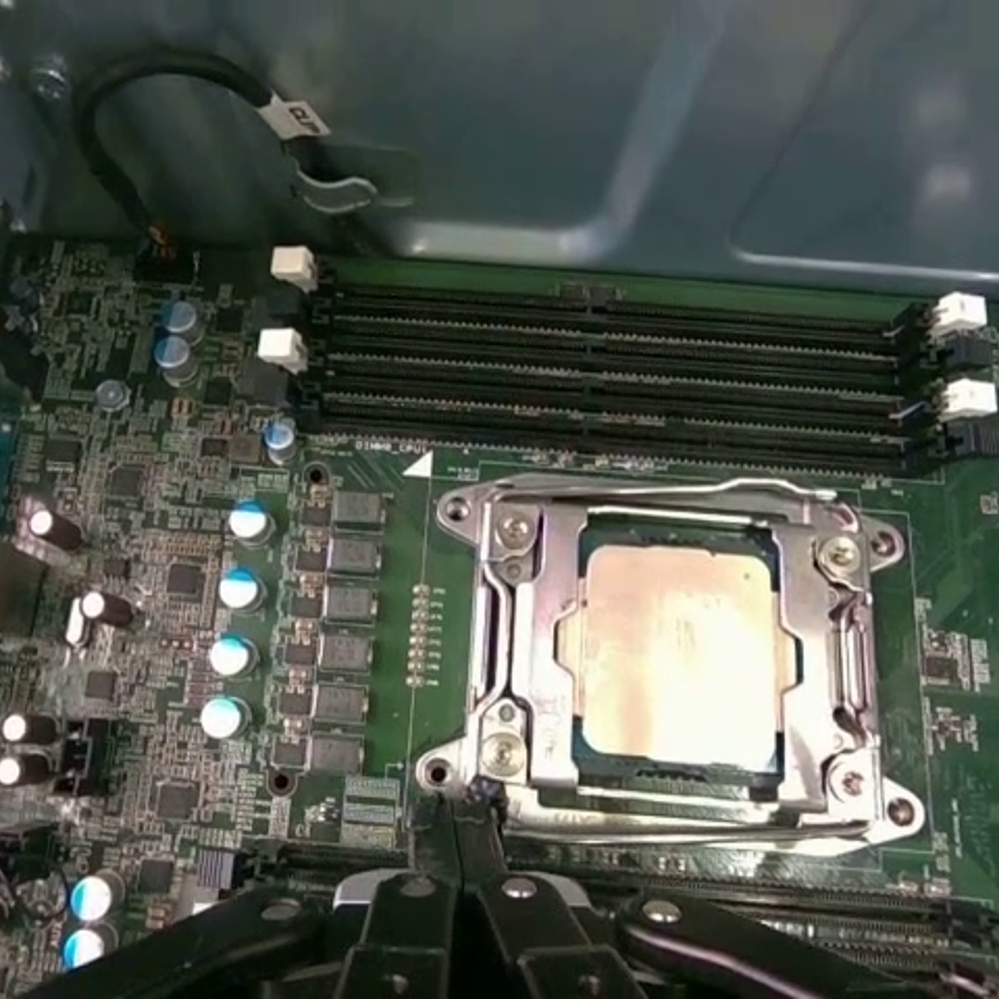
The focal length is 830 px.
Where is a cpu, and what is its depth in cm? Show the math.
Position in the image: (673, 652)
Opposite edges: (556, 641), (779, 666)
Size in the image = sqrt((779 - 556)^2 + (666 - 641)^2) = 224 px
Actual size ≈ 4.6 cm
Distance from the camera = focal length * actual size / size in the image = 830 * 4.6 / 224 = 17.0 cm
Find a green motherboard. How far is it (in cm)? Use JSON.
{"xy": [155, 585], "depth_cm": 18.2}
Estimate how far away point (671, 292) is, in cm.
19.9
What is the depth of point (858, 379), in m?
0.189
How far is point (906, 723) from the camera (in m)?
0.173
